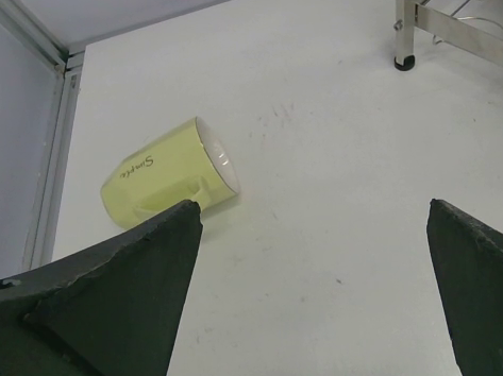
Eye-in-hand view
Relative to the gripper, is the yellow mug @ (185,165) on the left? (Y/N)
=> Y.
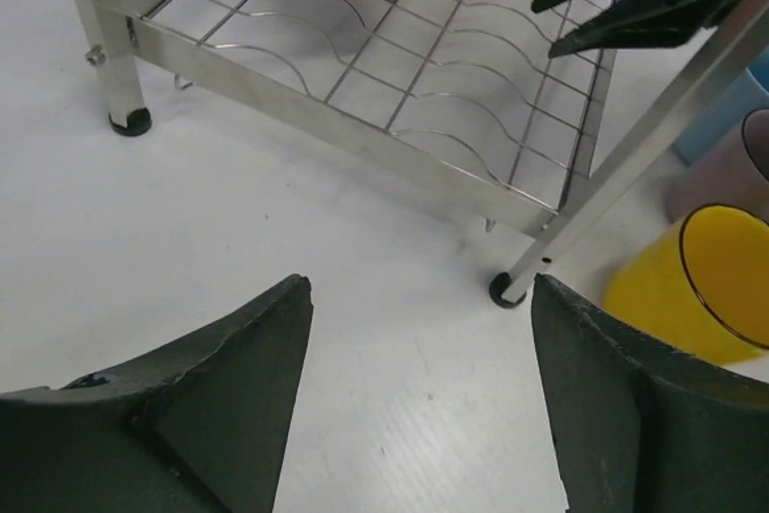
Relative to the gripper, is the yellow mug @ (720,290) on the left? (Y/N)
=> N.
